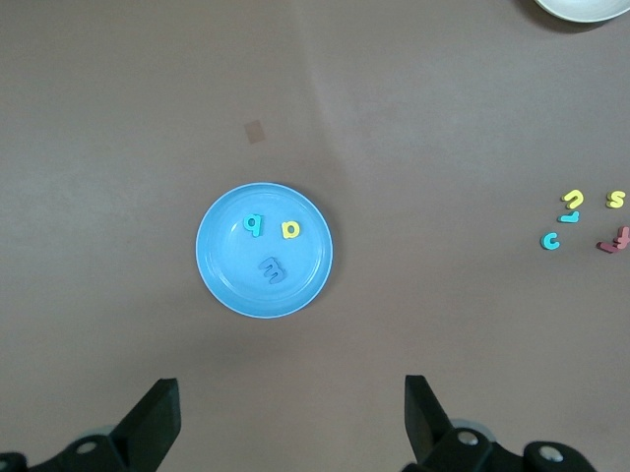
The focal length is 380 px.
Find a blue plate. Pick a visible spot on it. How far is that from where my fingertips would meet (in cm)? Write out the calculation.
Where the fingertips would meet: at (294, 384), depth ≈ 16.4 cm
Blue plate: at (224, 277), depth ≈ 57.1 cm
Ahead = object depth − fingertip depth = 57.1 − 16.4 = 40.7 cm
Right of the fingertips ≈ -12.9 cm
Down from the fingertips ≈ -0.6 cm
Straight-line distance = √(ahead² + right² + down²) = √(40.7² + (-12.9)² + (-0.6)²) = 42.7 cm
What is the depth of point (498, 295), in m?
0.576
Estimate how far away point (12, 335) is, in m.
0.598
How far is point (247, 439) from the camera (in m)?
0.614
